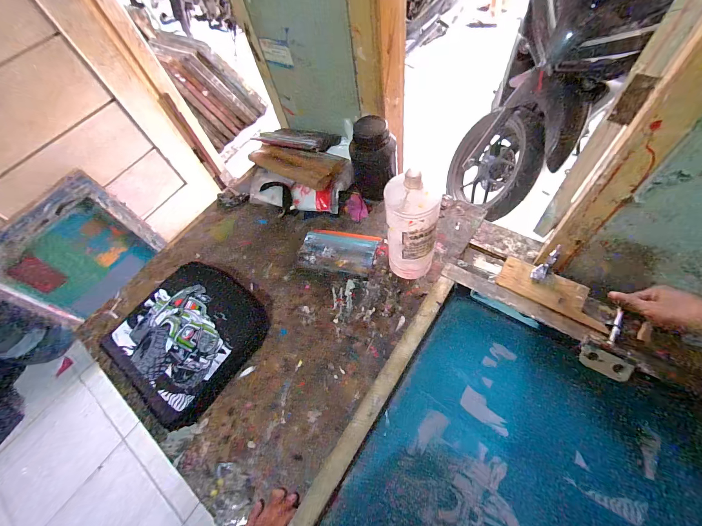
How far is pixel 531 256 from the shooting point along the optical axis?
742 mm

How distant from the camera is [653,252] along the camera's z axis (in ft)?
1.653

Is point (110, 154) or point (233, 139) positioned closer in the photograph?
point (110, 154)

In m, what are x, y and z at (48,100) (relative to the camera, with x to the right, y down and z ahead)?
(-1.061, -0.572, 1.045)

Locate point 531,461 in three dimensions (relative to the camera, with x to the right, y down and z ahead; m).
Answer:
(0.252, 0.279, 0.417)

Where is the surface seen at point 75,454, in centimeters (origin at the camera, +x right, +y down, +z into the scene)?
(-102.1, 71.0, 110.3)

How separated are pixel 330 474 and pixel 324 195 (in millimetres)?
522

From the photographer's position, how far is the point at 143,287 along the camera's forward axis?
2.306 ft

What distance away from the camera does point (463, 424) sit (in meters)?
0.449

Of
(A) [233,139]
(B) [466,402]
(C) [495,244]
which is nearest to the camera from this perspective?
(B) [466,402]

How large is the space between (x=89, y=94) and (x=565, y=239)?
163.0cm

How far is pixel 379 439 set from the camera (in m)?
0.456

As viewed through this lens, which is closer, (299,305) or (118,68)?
(299,305)

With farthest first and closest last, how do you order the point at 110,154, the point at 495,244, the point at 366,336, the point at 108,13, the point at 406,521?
1. the point at 110,154
2. the point at 108,13
3. the point at 495,244
4. the point at 366,336
5. the point at 406,521

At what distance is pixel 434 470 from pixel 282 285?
41.2cm

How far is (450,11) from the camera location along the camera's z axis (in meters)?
1.934

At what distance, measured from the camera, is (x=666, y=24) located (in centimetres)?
39.3

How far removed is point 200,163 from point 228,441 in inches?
58.48

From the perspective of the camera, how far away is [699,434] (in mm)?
388

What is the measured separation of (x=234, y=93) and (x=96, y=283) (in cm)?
135.9

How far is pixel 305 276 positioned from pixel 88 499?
3.954 ft

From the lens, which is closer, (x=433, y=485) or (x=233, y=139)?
(x=433, y=485)

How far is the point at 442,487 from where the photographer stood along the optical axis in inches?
16.34
